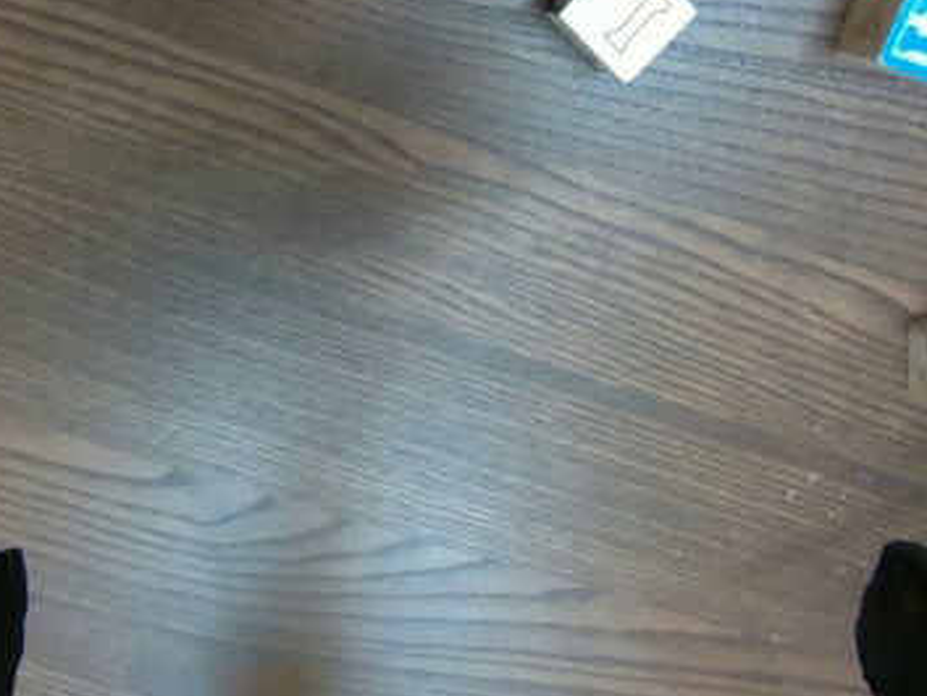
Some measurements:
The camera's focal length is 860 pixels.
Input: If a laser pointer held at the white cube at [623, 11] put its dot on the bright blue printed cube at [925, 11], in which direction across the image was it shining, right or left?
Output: right
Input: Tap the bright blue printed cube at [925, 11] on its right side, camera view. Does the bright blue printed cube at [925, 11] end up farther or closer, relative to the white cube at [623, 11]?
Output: closer
